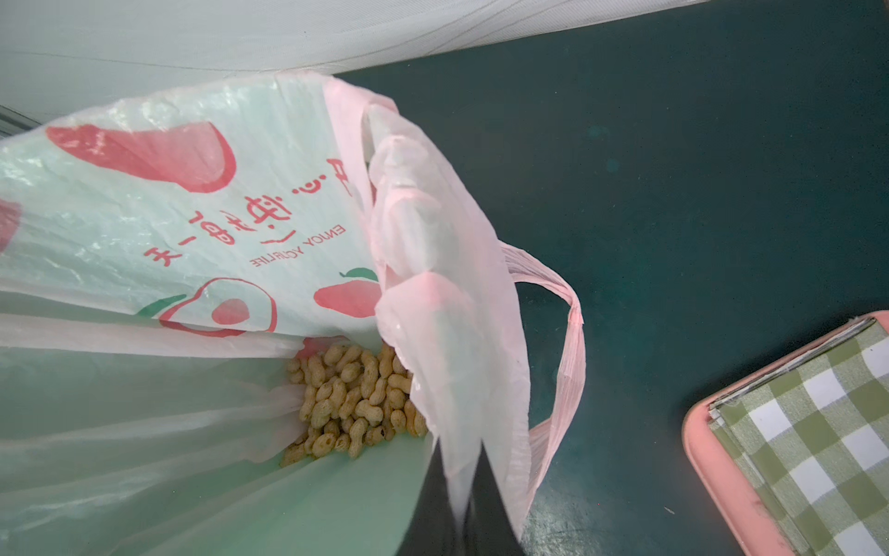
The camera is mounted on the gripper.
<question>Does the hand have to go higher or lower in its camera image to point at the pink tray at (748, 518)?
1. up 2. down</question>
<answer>2</answer>
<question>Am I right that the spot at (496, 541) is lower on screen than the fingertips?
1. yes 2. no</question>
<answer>1</answer>
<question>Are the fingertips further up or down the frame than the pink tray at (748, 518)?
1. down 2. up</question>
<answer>2</answer>
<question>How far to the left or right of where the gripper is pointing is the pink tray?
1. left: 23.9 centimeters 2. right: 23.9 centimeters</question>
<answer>2</answer>
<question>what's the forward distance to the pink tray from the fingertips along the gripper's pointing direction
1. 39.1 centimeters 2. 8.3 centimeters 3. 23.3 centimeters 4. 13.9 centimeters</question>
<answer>2</answer>
